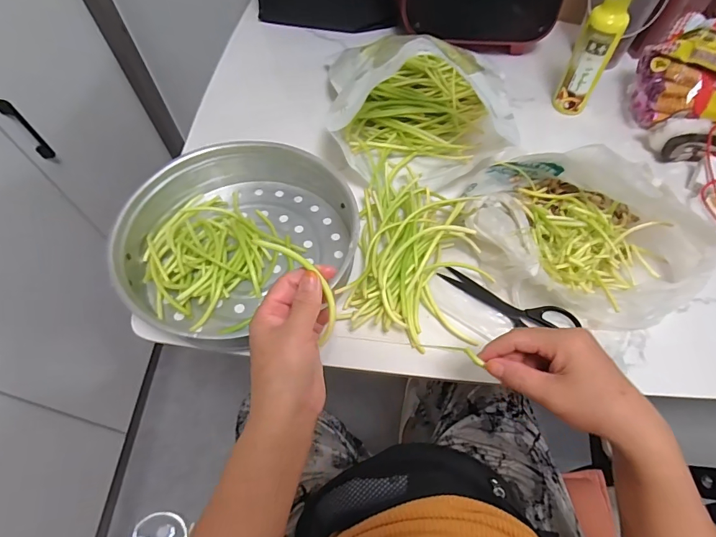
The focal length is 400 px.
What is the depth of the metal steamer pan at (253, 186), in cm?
47.4
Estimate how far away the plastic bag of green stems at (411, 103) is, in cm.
54.2
